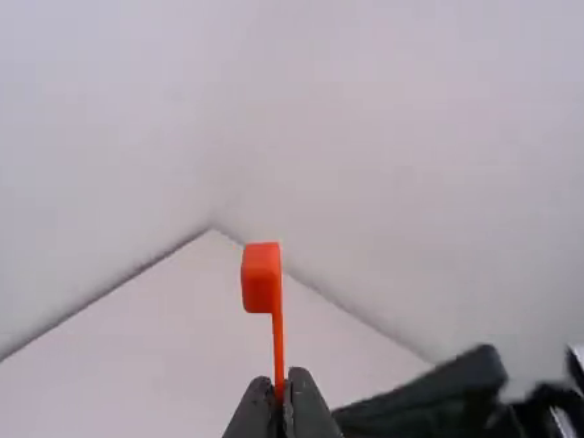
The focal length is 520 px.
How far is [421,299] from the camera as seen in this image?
3.266ft

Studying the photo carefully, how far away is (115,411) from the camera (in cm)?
60.8

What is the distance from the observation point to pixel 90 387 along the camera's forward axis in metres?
0.620

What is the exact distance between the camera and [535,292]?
36.29 inches

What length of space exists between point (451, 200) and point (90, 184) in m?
0.619

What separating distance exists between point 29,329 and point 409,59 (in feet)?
2.365

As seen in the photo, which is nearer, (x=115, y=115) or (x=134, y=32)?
(x=134, y=32)

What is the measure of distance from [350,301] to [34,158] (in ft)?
2.301

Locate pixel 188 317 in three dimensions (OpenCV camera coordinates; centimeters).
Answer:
(-16.3, 15.6, 80.9)

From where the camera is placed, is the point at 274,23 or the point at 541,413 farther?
the point at 274,23

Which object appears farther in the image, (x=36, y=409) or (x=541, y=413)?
(x=36, y=409)

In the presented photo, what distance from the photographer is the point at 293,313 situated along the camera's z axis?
3.126ft

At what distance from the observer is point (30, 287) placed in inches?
23.71

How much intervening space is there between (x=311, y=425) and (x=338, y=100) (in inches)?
35.98

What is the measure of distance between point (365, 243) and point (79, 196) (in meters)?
0.568

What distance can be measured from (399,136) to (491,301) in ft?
1.143

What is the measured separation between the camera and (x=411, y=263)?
0.984 metres

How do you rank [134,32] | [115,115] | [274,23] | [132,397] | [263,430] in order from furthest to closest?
1. [274,23]
2. [132,397]
3. [115,115]
4. [134,32]
5. [263,430]

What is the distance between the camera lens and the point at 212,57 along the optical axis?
725mm

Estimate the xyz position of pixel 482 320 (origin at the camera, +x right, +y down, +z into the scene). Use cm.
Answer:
(35.4, 18.9, 96.6)

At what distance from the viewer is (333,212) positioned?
3.313 ft

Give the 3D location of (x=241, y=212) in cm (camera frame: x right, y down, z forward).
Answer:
(-10.7, -1.4, 107.7)

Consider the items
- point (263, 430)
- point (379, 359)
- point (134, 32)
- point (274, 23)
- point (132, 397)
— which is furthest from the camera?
point (379, 359)
